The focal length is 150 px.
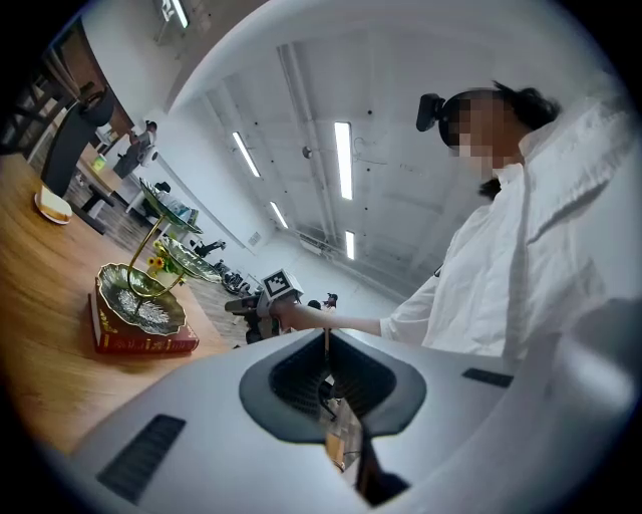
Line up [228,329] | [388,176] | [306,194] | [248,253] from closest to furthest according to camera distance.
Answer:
[228,329]
[388,176]
[306,194]
[248,253]

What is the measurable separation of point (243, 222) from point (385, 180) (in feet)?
15.95

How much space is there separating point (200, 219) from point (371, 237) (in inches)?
206.19

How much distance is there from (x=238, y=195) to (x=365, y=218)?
165.18 inches

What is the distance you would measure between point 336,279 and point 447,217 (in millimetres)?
3820

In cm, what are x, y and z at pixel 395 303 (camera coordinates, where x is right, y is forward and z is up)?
(251.4, 498.9, -169.7)

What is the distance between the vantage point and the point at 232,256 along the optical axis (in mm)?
5113

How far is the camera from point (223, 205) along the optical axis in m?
4.28

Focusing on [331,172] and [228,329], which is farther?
[331,172]

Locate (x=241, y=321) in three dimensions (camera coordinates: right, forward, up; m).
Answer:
(-1.705, 2.743, -1.347)

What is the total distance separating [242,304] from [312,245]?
5255mm

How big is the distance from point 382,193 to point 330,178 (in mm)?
1246

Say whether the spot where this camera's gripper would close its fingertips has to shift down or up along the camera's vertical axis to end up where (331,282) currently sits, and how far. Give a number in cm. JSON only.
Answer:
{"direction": "down", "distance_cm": 87.8}

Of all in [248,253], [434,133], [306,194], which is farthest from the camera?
[248,253]

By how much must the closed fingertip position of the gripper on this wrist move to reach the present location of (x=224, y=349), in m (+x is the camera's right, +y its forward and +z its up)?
(-0.382, 0.343, -0.296)

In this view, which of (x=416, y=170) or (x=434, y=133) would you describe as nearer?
(x=434, y=133)

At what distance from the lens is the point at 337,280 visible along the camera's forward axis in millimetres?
5293

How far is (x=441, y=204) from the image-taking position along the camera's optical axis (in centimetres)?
240.9

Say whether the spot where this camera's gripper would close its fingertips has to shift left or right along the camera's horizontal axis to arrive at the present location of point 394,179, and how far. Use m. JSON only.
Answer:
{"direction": "right", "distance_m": 1.323}

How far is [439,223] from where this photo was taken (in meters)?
2.74

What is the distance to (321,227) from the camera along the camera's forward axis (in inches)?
203.99

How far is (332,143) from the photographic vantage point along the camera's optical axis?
2.56m

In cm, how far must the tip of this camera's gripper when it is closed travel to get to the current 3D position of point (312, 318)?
22.9

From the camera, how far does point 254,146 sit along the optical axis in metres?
3.34

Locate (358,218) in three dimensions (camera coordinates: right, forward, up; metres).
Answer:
(0.918, 4.015, 1.023)

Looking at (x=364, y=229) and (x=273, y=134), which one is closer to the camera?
(x=273, y=134)

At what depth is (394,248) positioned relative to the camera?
4203 mm
